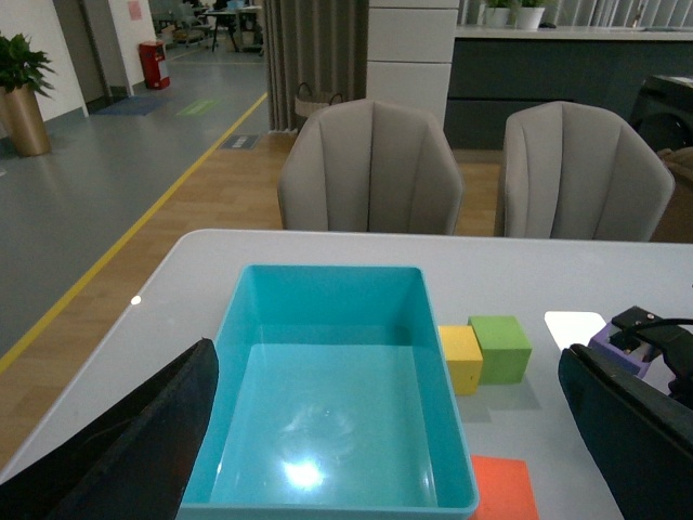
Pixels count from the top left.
<question>For the next grasp on the turquoise bin at (336, 423), shift left or shift right?</question>
<answer>left</answer>
<question>For the fingertips to meet the orange block at (506, 495), what sideways, vertical and forward/back shift is required? (in meters) Round it. Leave out the unit. Count right and up and forward as positive.</question>
<answer>0.13, -0.28, 0.14</answer>
<question>Approach-axis distance from fingertips to the turquoise bin at (336, 423), please. (in meters) Round it. Leave out the unit.</question>
<answer>0.26</answer>
<question>I'd like to know the vertical offset, gripper frame, from my fingers' line to the turquoise bin at (336, 423). (in meters) Round it. Leave out the unit. Positive means up.</question>
<answer>-0.34</answer>
